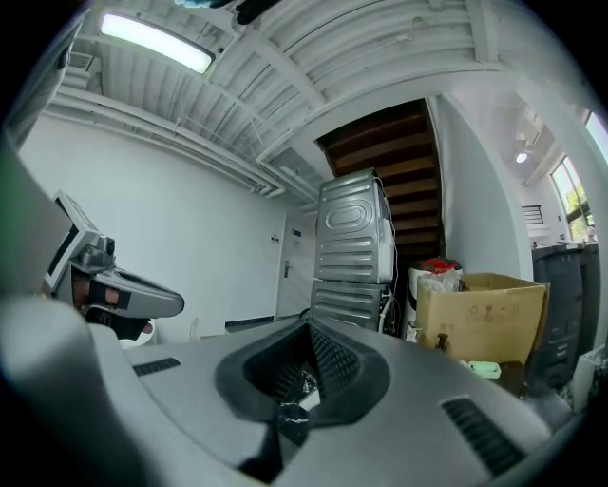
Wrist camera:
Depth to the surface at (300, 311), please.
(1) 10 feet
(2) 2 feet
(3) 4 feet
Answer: 1
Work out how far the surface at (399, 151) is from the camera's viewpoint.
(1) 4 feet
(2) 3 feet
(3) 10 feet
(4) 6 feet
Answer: 1
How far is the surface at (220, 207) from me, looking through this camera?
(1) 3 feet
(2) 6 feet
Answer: 2
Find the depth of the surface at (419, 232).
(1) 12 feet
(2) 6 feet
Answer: 2
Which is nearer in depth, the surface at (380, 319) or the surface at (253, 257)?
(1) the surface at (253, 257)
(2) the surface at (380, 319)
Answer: 2
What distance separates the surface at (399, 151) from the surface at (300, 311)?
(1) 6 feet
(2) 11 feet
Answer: 2
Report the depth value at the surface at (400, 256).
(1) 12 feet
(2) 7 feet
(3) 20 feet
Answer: 2
